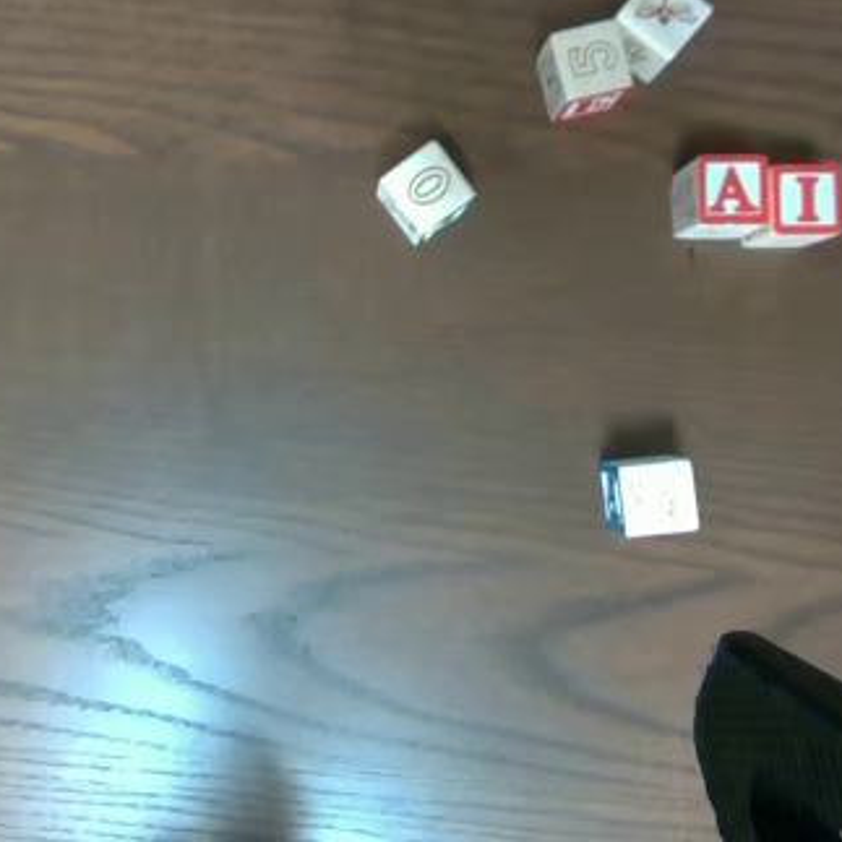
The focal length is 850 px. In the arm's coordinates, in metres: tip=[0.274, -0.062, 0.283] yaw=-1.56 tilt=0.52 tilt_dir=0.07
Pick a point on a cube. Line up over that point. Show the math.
Cube: at (647, 486)
Where the gripper would land: (318, 486)
Gap right in the image ≈ 0.137 m
Gap up in the image ≈ 0.005 m
Image right, in the arm's axes = (cos(yaw), sin(yaw)) = (cos(-1.56), sin(-1.56)) = (0.011, -1.000)
Image up, in the arm's axes = (-sin(yaw), cos(yaw)) = (1.000, 0.011)
Move = gap right × image right + gap up × image up = 0.137 × (0.011, -1.000) + 0.005 × (1.000, 0.011) = (0.007, -0.137) m
Goal = tip + move = (0.274, -0.062) + (0.007, -0.137) = (0.281, -0.199) m
Length of the move = √(0.007² + (-0.137)²) = 0.137 m
Lined up to begin with (within 0.02 m)? 0.137 ≥ 0.02, so no
